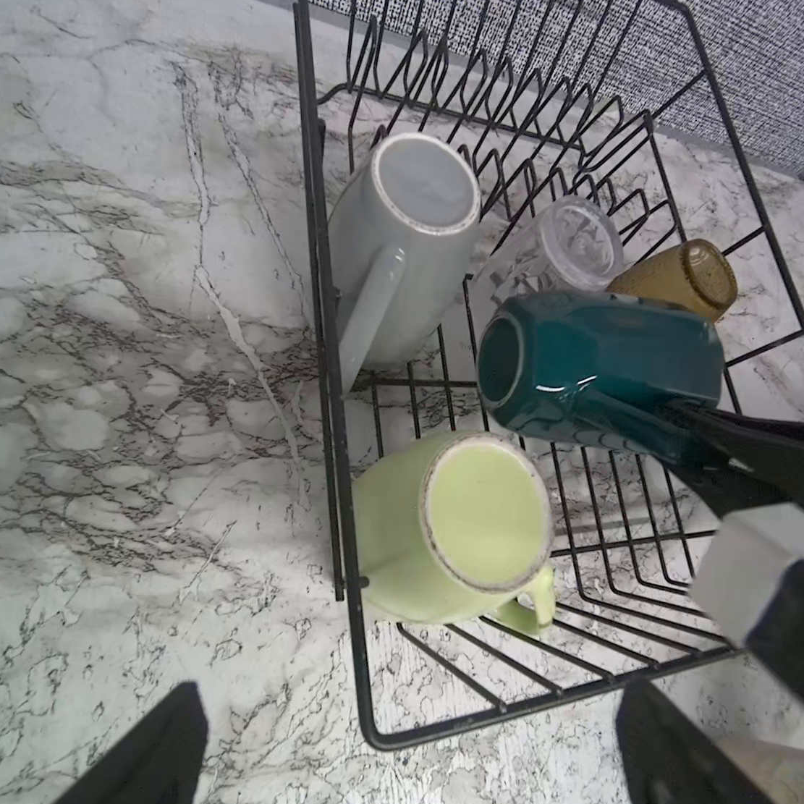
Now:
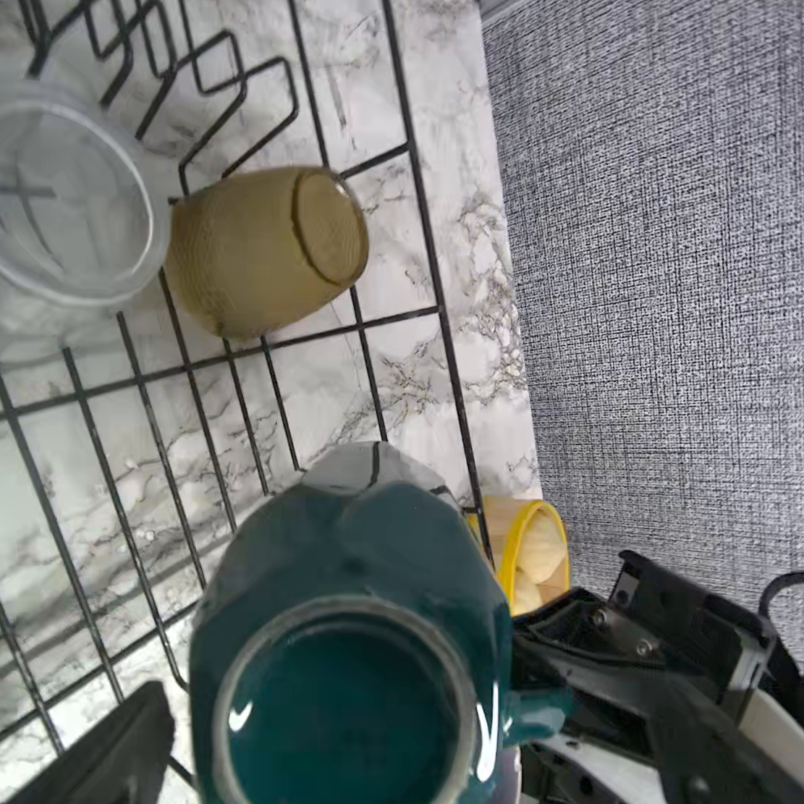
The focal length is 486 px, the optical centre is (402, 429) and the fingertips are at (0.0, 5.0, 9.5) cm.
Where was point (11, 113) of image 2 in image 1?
[566, 209]
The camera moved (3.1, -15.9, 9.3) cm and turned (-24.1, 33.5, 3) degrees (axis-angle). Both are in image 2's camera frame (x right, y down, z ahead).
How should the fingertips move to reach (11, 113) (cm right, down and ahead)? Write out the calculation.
Same point in image 1: (566, 209)
Lens distortion: small
Without the rotation = (566, 209) rotated by (24.1, -33.5, -3) degrees = (251, -117)
Parallax in x = 251 - 11 = 240 px
Pixels from centre = 251 - 402 = -151 px
Depth = (focal length * move right - pixels from centre * move ahead) / parallax = (486 * 3.1 - (-151) * 9.3) / 240 = (1506.6 - (-1404.3)) / 240 = 2910.9 / 240 = 12.1 cm
Right of the camera ≈ -9.8 cm
Down from the camera ≈ -7.4 cm
From the fingertips = (right, down, depth) - fingertips = (-9.8, -7.4, 12.1) - (0.0, 5.0, 9.5) = (-9.8, -12.4, 2.6) cm
Between the fingers? no
